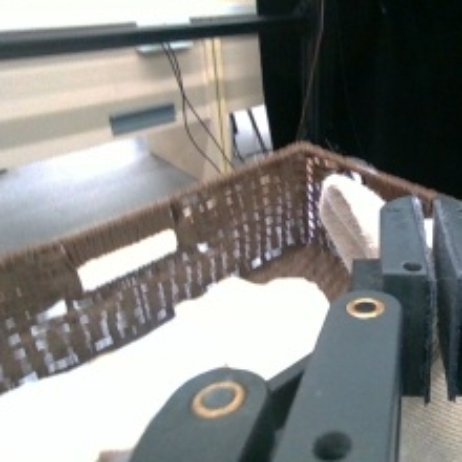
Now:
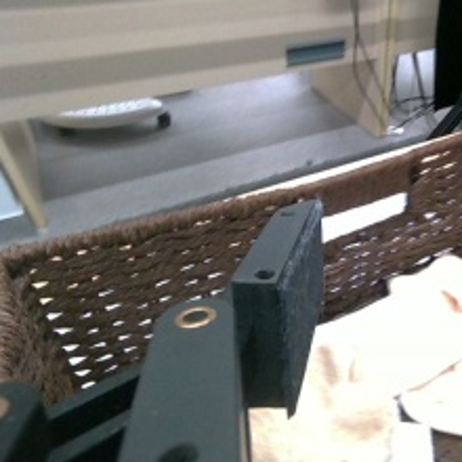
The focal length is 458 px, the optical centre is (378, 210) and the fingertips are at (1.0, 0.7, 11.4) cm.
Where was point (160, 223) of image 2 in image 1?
out of view
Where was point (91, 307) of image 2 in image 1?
out of view
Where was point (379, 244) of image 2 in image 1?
[155, 278]
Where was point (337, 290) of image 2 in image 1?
[121, 326]
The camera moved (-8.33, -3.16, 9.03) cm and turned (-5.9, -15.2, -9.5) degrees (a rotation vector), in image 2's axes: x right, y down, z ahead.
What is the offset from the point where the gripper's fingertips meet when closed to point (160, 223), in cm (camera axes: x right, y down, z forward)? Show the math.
In image 1: out of view, so can't triangulate
Depth ≈ 23.1 cm
Right of the camera = (x - centre x) × depth / focal length = (160 - 378) × 23.1 / 458 = -11.0 cm
Down from the camera = (y - centre y) × depth / focal length = (223 - 210) × 23.1 / 458 = 0.7 cm
From the fingertips = (right, down, depth) - fingertips = (-11.0, 0.7, 23.1) - (1.0, 0.7, 11.4) = (-12.0, 0.0, 11.7) cm
Between the fingers? no
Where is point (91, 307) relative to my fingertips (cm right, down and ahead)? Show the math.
In image 1: out of view, so can't triangulate
Depth ≈ 23.3 cm
Right of the camera ≈ -14.8 cm
Down from the camera ≈ 5.0 cm
From the fingertips = (right, down, depth) - fingertips = (-14.8, 5.0, 23.3) - (1.0, 0.7, 11.4) = (-15.8, 4.3, 11.9) cm
Between the fingers? no
